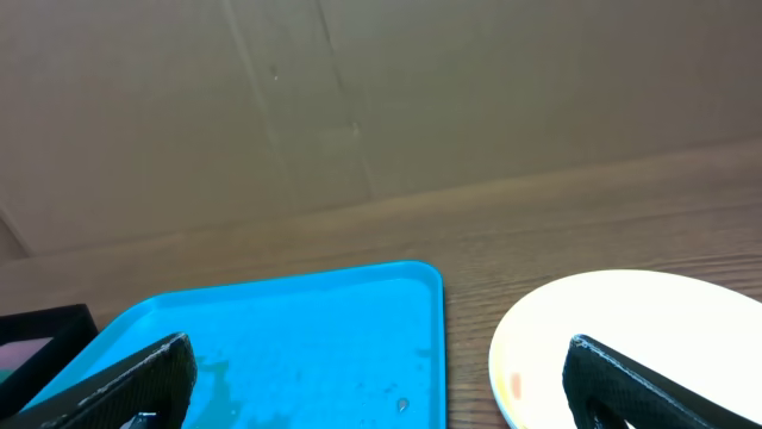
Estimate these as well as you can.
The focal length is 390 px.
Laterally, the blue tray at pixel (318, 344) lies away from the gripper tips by 6cm to the left.
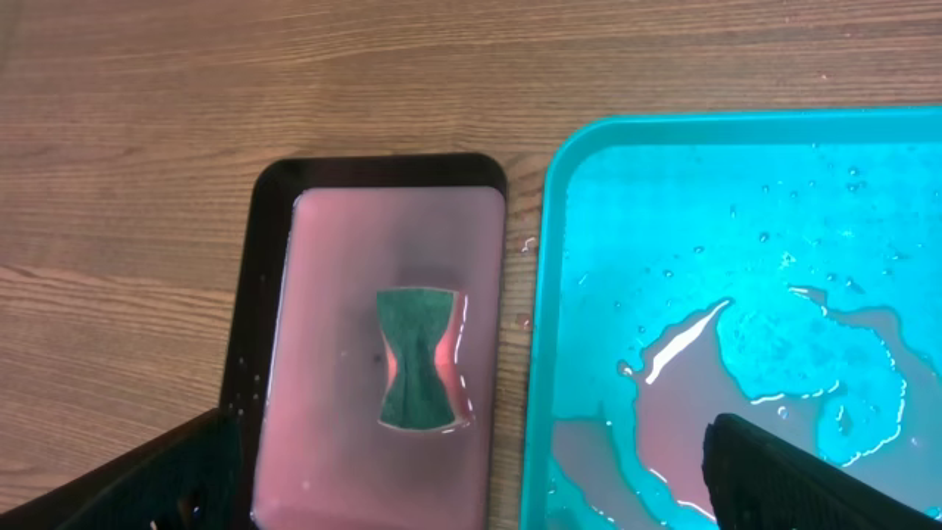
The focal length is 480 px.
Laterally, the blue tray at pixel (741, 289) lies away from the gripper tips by 16cm to the right.
